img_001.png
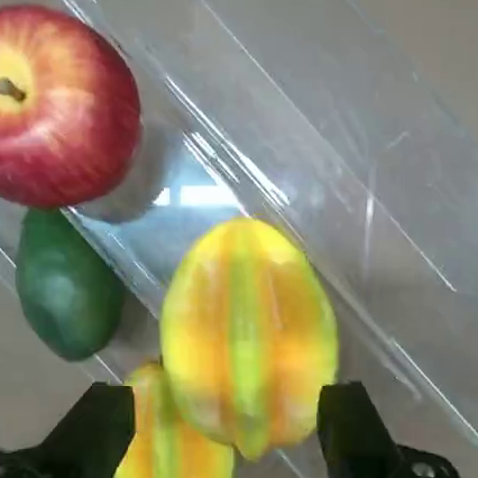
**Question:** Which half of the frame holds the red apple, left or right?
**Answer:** Left

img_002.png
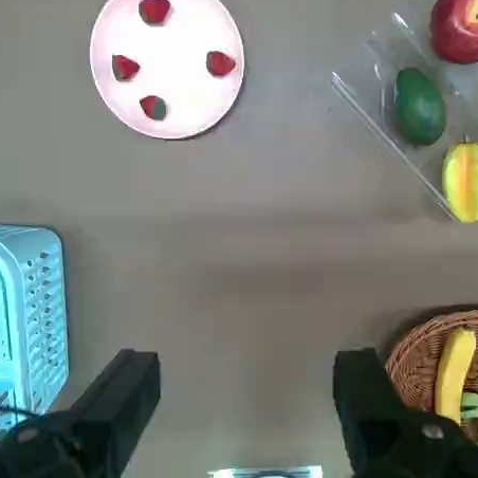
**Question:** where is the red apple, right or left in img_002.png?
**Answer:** Right

